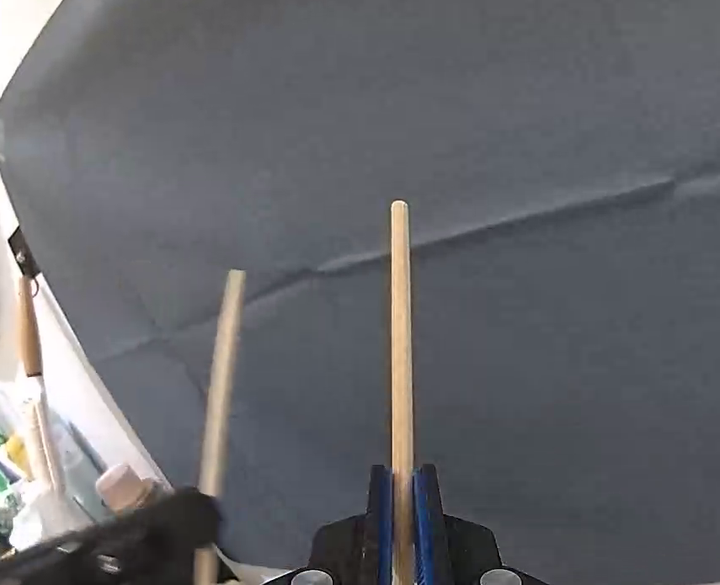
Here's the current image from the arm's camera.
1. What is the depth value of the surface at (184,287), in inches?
approx. 15.4 in
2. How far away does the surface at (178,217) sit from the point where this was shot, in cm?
approx. 36.4 cm
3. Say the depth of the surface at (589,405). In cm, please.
approx. 27.1 cm
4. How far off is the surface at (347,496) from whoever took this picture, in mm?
approx. 410 mm
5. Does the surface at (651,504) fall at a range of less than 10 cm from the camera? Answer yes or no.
no
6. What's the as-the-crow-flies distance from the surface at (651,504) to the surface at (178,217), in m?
approx. 0.382 m
